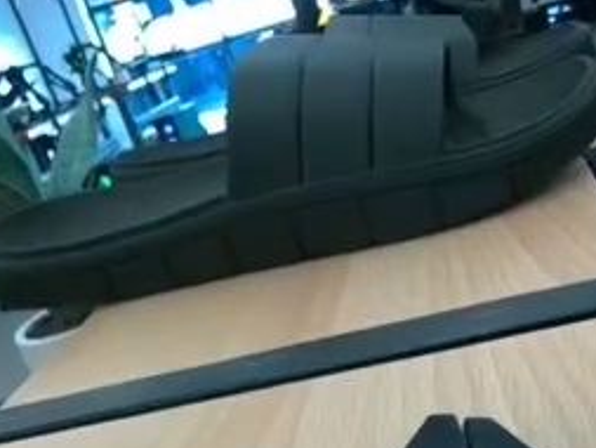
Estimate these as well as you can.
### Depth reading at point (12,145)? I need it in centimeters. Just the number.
54.2

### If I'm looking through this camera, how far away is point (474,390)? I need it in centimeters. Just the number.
15.6

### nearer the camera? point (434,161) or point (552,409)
point (552,409)

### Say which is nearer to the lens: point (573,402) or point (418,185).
point (573,402)

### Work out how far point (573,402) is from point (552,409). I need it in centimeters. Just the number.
0.5

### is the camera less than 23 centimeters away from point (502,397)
yes

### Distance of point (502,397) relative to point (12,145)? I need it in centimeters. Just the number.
46.2

